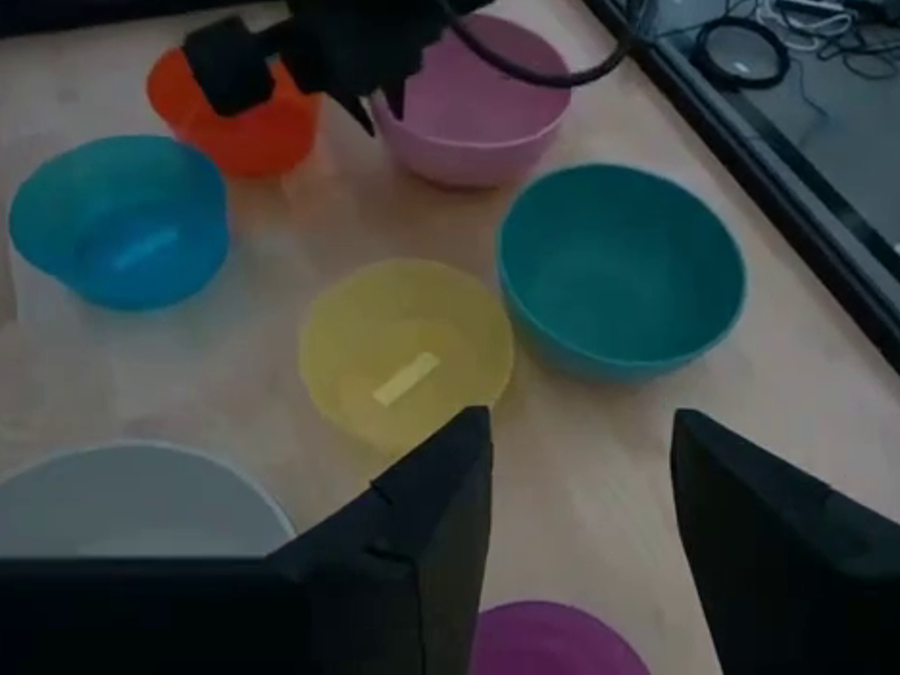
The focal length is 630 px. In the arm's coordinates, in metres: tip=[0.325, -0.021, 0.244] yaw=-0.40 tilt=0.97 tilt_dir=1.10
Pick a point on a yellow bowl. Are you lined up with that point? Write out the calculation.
Yellow bowl: at (404, 335)
Spot straight below the gripper: (482, 649)
Error right in the picture ≈ -0.056 m
Error up in the picture ≈ 0.177 m
Picture right, in the arm's axes = (cos(yaw), sin(yaw)) = (cos(-0.40), sin(-0.40)) = (0.921, -0.389)
Picture up, in the arm's axes = (-sin(yaw), cos(yaw)) = (0.389, 0.921)
Move = error right × picture right + error up × picture up = -0.056 × (0.921, -0.389) + 0.177 × (0.389, 0.921) = (0.017, 0.185) m
New position = tip + move = (0.325, -0.021) + (0.017, 0.185) = (0.342, 0.164) m
Length of the move = √(0.017² + 0.185²) = 0.186 m
Lined up (within 0.02 m)? 0.186 ≥ 0.02, so no
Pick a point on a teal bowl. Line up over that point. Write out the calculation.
Teal bowl: at (618, 252)
Spot straight below the gripper: (482, 649)
Error right in the picture ≈ 0.083 m
Error up in the picture ≈ 0.241 m
Picture right, in the arm's axes = (cos(yaw), sin(yaw)) = (cos(-0.40), sin(-0.40)) = (0.921, -0.389)
Picture up, in the arm's axes = (-sin(yaw), cos(yaw)) = (0.389, 0.921)
Move = error right × picture right + error up × picture up = 0.083 × (0.921, -0.389) + 0.241 × (0.389, 0.921) = (0.170, 0.190) m
New position = tip + move = (0.325, -0.021) + (0.170, 0.190) = (0.495, 0.169) m
Length of the move = √(0.170² + 0.190²) = 0.255 m
Lined up before the move (within 0.02 m)? 0.255 ≥ 0.02, so no
